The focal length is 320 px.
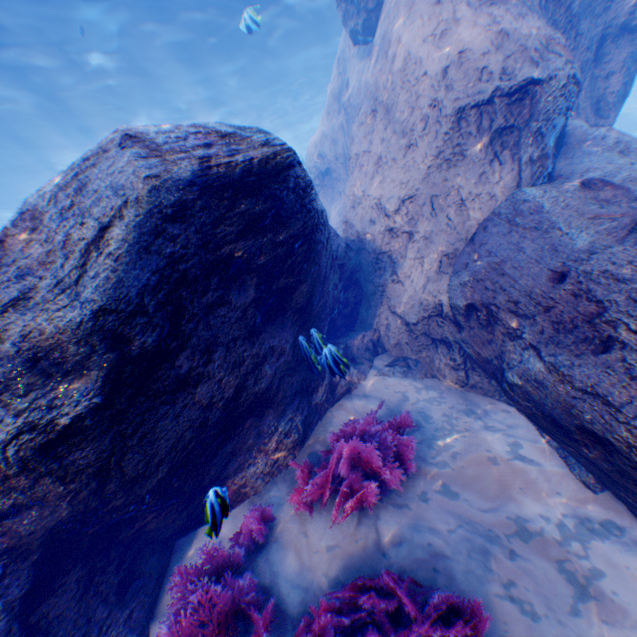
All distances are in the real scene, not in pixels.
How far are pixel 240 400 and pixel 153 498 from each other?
1.23 metres

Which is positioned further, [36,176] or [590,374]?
[36,176]

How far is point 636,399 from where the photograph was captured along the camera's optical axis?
2.55 m

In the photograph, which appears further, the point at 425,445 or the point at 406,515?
the point at 425,445

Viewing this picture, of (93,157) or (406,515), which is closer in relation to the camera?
(93,157)

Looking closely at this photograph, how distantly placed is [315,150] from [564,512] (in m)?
12.9

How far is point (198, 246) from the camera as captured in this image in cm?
298

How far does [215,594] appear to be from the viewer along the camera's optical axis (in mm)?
2549

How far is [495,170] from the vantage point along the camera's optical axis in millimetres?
5016

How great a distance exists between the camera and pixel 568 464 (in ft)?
12.8

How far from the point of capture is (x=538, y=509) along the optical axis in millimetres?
3443

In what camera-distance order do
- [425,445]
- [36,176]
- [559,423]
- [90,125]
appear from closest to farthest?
[559,423]
[425,445]
[90,125]
[36,176]

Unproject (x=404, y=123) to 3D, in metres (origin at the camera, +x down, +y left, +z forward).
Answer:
(-3.52, -1.56, 5.77)

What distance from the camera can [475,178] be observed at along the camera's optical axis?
512 cm

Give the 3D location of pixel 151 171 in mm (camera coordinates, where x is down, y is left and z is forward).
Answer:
(-1189, 1351, 2580)

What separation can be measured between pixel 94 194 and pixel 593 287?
15.1 ft

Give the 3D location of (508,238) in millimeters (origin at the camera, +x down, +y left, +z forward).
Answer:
(-1096, -2593, 4355)

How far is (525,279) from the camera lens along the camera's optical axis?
3.82 m

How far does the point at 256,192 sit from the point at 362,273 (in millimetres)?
3860

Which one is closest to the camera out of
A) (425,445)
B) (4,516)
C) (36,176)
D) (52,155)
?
(4,516)

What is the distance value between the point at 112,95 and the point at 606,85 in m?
18.6

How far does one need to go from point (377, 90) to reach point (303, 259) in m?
4.71

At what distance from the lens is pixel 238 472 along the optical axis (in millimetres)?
4027
